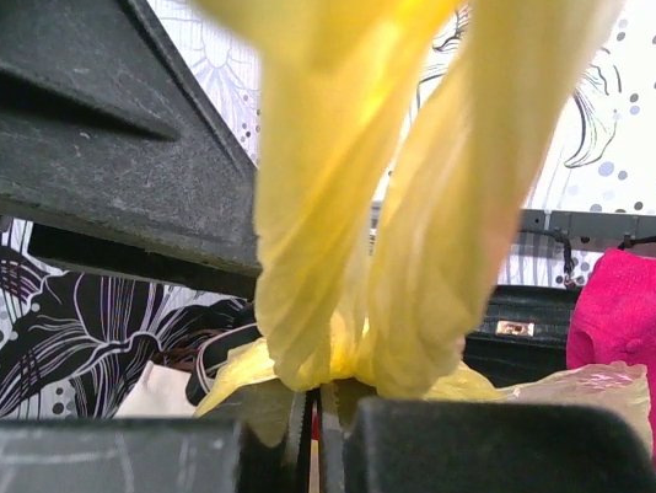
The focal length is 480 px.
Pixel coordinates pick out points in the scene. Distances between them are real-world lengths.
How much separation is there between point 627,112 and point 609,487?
0.651 metres

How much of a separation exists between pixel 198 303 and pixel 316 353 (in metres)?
0.706

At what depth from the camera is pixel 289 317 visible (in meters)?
0.093

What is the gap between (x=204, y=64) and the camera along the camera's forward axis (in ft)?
2.348

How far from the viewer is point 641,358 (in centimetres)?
43.1

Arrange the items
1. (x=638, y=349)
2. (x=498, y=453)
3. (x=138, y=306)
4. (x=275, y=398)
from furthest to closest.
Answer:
(x=138, y=306), (x=638, y=349), (x=275, y=398), (x=498, y=453)

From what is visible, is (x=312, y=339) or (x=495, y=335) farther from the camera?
(x=495, y=335)

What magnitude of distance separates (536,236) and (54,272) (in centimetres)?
61.9

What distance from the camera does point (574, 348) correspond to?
489 millimetres

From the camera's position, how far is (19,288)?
0.560m

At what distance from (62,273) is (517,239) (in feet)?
1.958

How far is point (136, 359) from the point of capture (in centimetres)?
69.1

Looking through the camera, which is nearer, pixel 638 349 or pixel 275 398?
pixel 275 398

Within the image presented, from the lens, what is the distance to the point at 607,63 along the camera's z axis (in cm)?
57.6

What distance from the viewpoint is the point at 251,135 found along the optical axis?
802mm

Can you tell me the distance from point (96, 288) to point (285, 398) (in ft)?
2.065

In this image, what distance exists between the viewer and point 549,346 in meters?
0.551

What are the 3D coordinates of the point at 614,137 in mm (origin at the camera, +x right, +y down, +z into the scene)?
(338, -128, 576)

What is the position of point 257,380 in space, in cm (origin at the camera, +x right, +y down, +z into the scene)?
(-1.4, 2.7, 9.5)

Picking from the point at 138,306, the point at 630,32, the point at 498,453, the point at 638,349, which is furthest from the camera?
the point at 138,306

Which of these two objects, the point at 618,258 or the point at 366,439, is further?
the point at 618,258

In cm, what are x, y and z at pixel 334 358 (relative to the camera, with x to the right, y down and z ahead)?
(0.1, 2.3, 9.8)

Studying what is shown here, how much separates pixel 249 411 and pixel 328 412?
0.52 inches
